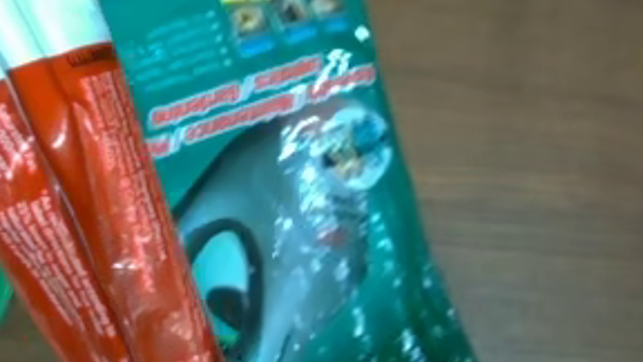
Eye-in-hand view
Out of the spot at 123,246 and the spot at 313,56, which is closer in?
The spot at 123,246
Of the spot at 152,14 and the spot at 454,168, which has the smaller depth?
The spot at 152,14
camera to the spot at 454,124 longer than camera to the spot at 202,16? Write 1 for yes and 0 for no.
1
the depth at the spot at 72,235? No need to be exact.
~79 millimetres
